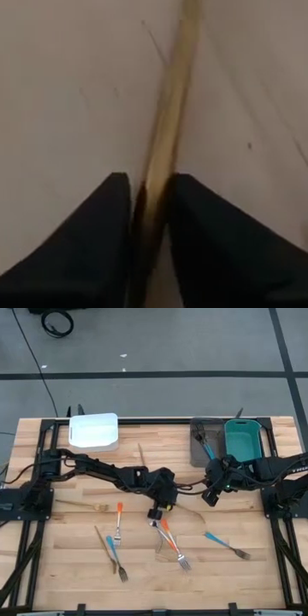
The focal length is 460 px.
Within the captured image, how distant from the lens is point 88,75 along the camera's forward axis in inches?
4.17

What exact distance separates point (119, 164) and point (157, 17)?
0.04m

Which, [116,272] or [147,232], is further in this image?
[147,232]

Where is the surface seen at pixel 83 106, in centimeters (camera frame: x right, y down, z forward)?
(-1.6, -1.1, 10.4)

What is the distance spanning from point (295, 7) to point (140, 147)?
52mm

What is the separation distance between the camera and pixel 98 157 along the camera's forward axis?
0.10m

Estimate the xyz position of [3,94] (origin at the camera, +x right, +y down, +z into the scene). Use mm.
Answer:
(-36, -14, 106)

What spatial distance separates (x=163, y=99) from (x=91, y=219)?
3.6 cm

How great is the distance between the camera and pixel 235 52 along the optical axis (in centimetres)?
10.7

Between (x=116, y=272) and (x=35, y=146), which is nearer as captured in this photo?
(x=116, y=272)

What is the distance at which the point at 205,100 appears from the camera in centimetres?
10.4

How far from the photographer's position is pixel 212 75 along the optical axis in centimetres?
10.5

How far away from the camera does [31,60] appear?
4.26 inches

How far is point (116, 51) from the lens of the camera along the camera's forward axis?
0.352 feet

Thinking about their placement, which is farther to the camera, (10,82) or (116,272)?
(10,82)

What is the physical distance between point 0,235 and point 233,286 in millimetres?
53

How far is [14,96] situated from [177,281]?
0.182 ft

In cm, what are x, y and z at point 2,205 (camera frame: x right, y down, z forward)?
(-3.3, 1.1, 9.9)

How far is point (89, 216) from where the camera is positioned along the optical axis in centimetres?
8.1

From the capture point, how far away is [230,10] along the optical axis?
0.11 meters
